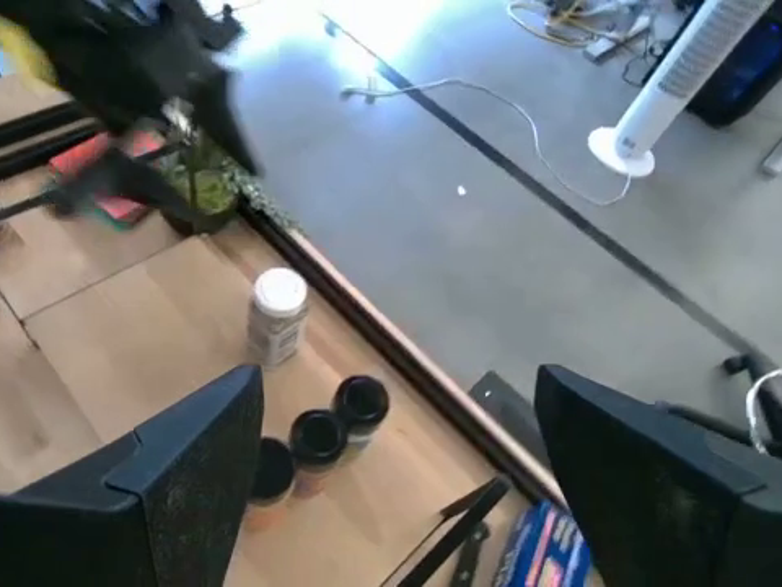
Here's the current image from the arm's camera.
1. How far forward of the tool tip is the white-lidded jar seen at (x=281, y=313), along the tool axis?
about 321 millimeters
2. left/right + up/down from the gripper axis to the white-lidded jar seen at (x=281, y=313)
72 millimeters to the left; 117 millimeters down
